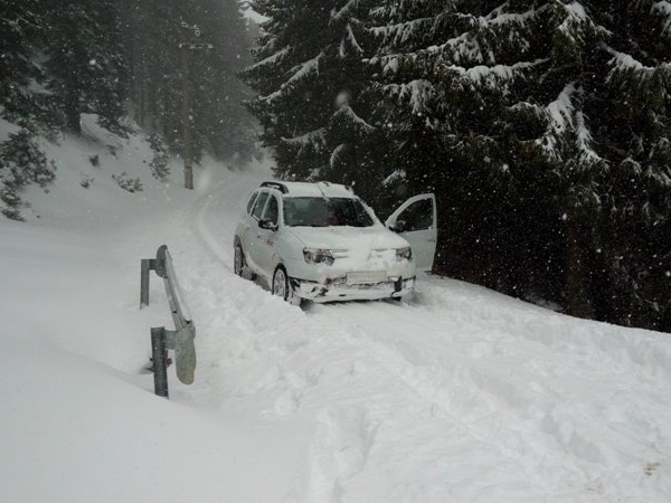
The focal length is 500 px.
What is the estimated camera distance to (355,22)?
15.6 meters

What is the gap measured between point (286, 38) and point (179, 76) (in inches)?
1088

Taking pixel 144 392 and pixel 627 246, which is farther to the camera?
pixel 627 246

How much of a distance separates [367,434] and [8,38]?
21.1 m

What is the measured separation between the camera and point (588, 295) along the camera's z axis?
404 inches

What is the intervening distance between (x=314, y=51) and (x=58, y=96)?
641 inches

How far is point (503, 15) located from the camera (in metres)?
8.16

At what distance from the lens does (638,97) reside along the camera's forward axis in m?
7.39

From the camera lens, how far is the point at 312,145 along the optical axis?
55.1ft

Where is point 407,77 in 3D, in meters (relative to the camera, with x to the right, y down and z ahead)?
(1.36, -3.26, 9.24)

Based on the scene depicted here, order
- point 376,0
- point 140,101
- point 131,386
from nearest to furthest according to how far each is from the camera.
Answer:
point 131,386 < point 376,0 < point 140,101

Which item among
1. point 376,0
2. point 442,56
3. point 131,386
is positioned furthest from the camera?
point 376,0

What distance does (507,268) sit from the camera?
11.3 m

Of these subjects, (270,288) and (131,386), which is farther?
(270,288)

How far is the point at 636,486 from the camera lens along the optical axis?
3.09 metres

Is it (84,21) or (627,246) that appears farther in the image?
(84,21)

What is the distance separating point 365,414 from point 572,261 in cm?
704

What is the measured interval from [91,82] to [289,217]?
2408 centimetres

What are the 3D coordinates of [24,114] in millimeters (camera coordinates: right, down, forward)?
(-11451, -5066, 19309)

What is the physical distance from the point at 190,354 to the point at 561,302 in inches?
361

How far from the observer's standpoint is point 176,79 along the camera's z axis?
4166 cm

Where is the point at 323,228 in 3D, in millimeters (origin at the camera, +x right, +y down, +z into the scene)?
(-185, -388, 8431)

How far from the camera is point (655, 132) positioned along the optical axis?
26.0 feet
